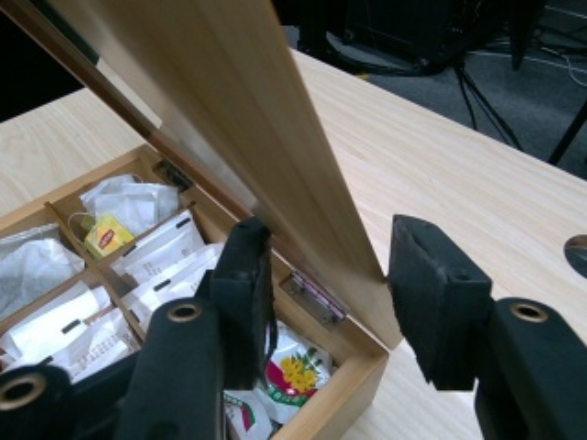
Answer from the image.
> In terms of depth, which comes first from the camera: the lid near <248, 110> or the tea bags near <138, 266>?
The lid.
> Which is nearer to us in this shot, the surface at <114, 213> or the surface at <503, 70>?
The surface at <114, 213>.
> what is distance between the tea bags near <138, 266> and the lid near <248, 110>
About 21.0 cm.
> Guess how far the surface at <474, 77> is from the lens.
About 165.3 cm.
